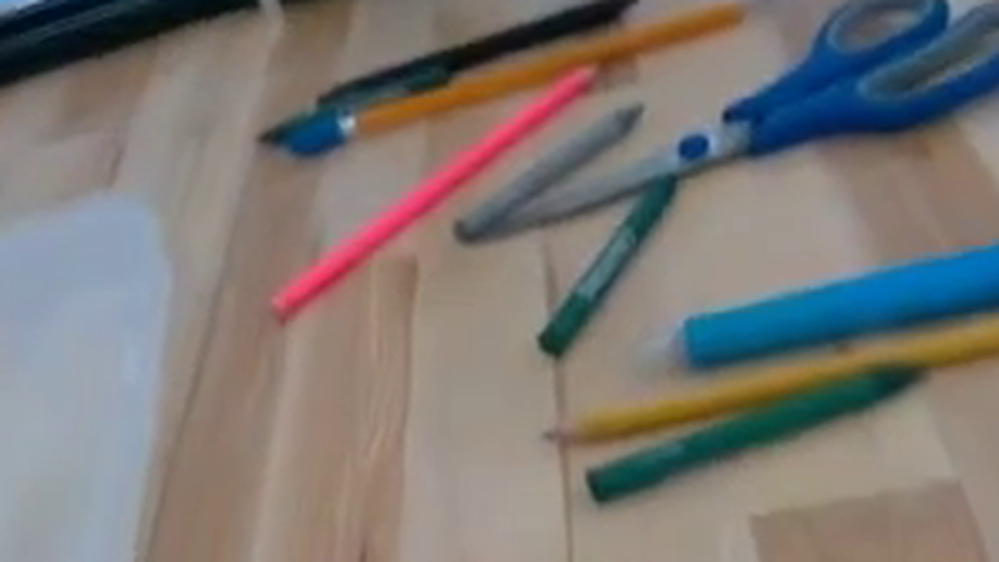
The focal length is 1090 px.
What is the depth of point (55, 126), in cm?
58.9
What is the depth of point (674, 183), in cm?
36.4
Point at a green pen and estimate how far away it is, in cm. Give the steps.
Pixel: (771, 422)
Endpoints: (588, 488), (918, 371)
Size in the image = sqrt((918 - 588)^2 + (488 - 371)^2) = 350 px
Real size: about 8.7 cm
Distance from the camera = focal length * real size / size in the image = 1090 * 8.7 / 350 = 27.1 cm
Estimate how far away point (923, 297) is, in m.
0.28
